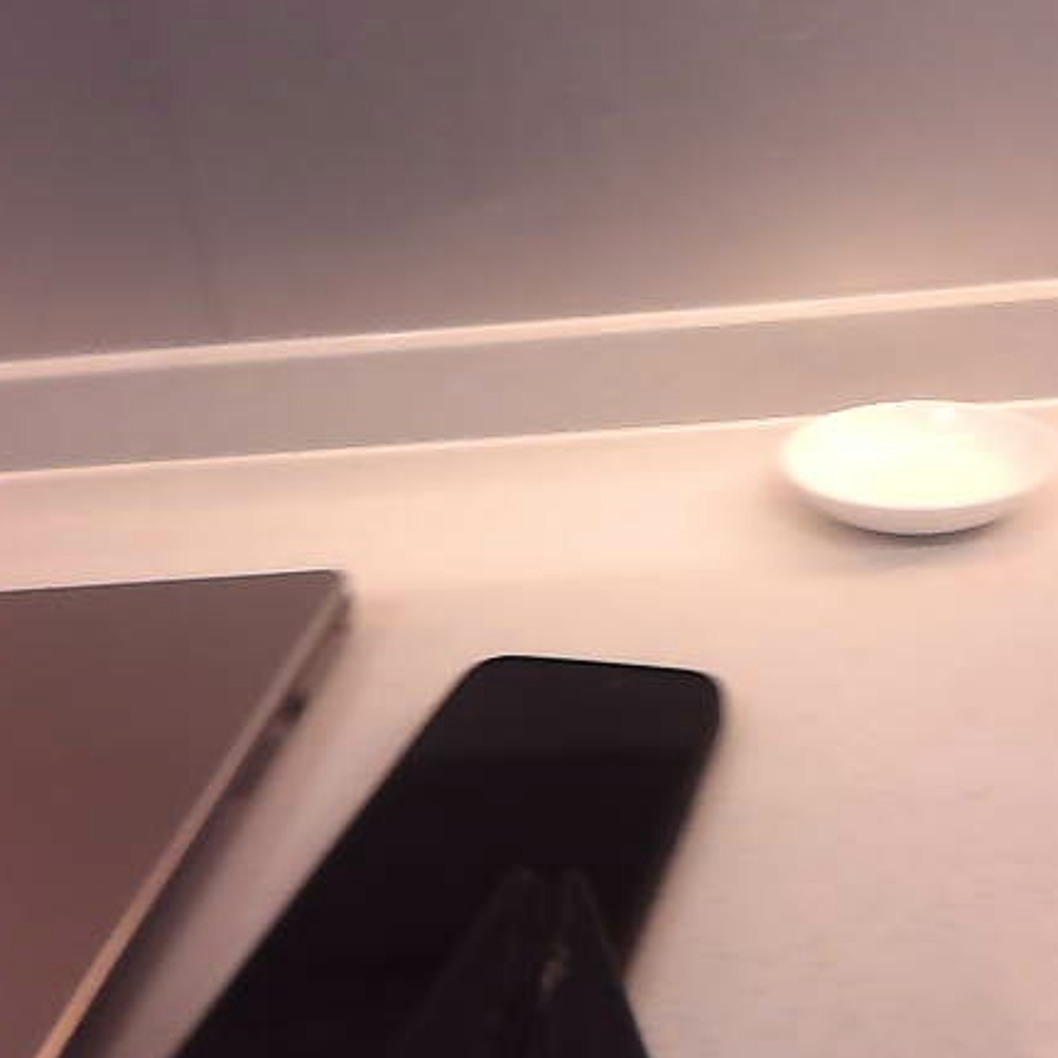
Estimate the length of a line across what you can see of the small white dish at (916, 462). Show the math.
Actual size ≈ 10.0 cm
Opposite edges: (776, 468), (1051, 468)
Size in pixels = 1051 - 776 = 275 px
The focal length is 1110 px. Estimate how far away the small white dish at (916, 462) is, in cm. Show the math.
Depth = focal length · actual size / size in pixels = 1110 · 10.0 / 275 = 40.4 cm
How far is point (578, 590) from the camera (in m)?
0.392
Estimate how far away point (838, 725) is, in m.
0.309
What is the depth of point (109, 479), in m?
0.533
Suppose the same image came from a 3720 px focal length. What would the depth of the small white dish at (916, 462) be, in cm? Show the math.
Depth = focal length · actual size / size in pixels = 3720 · 10.0 / 275 = 135.3 cm
